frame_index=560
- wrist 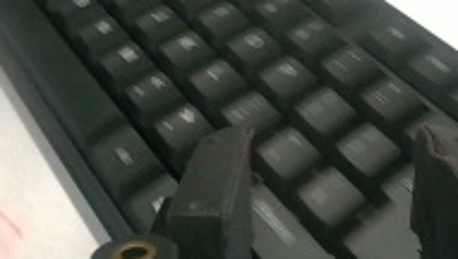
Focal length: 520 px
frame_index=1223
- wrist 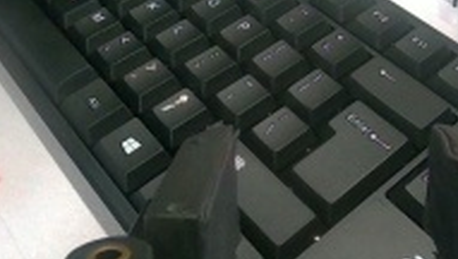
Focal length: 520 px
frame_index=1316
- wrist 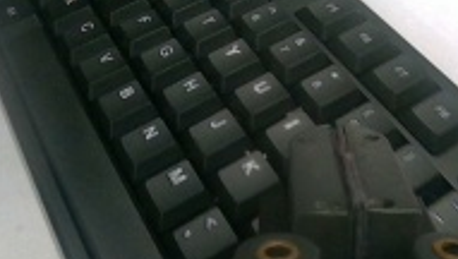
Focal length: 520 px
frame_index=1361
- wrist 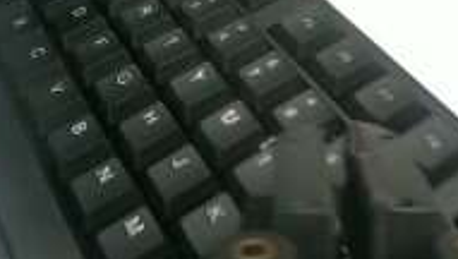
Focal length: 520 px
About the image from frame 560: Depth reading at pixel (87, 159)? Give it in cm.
16.6 centimetres, roughly.
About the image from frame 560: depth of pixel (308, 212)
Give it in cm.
It's about 14.2 centimetres away.
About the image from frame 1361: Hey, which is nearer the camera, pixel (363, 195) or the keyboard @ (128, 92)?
Pixel (363, 195).
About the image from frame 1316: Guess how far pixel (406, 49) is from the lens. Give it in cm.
About 17.0 centimetres.
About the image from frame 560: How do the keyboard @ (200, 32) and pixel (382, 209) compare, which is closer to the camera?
Pixel (382, 209).
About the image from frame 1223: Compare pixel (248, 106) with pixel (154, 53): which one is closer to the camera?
Pixel (248, 106) is nearer the lens.
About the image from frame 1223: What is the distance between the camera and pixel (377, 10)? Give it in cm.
18.8 centimetres from the camera.
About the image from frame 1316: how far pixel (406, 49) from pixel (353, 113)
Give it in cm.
I'd say 3.4 centimetres.
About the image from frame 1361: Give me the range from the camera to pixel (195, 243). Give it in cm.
12.9 centimetres from the camera.
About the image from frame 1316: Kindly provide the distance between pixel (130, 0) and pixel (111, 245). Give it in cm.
The distance is about 9.7 centimetres.
